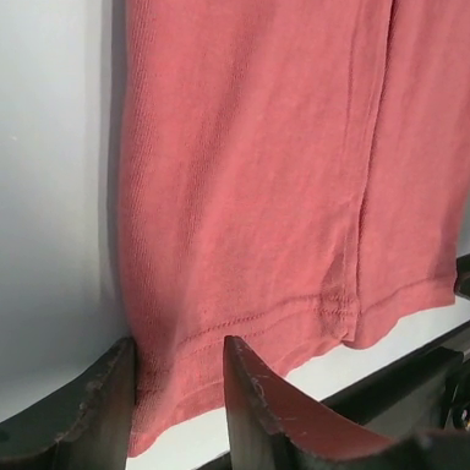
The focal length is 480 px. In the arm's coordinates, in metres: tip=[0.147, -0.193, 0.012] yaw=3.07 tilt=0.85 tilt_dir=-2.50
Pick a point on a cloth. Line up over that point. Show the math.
Cloth: pixel (302, 129)
Going straight down, the gripper lands at: (163, 341)
Gap right in the picture ≈ 0.071 m
Gap up in the picture ≈ 0.061 m
Picture right, in the arm's axes = (cos(yaw), sin(yaw)) = (cos(3.07), sin(3.07)) = (-0.997, 0.072)
Picture up, in the arm's axes = (-sin(yaw), cos(yaw)) = (-0.072, -0.997)
Move = gap right × picture right + gap up × picture up = 0.071 × (-0.997, 0.072) + 0.061 × (-0.072, -0.997) = (-0.075, -0.056) m
Target = tip + move = (0.147, -0.193) + (-0.075, -0.056) = (0.072, -0.249) m
Distance to move = √((-0.075)² + (-0.056)²) = 0.094 m
Already lined up (within 0.02 m)? 0.094 ≥ 0.02, so no
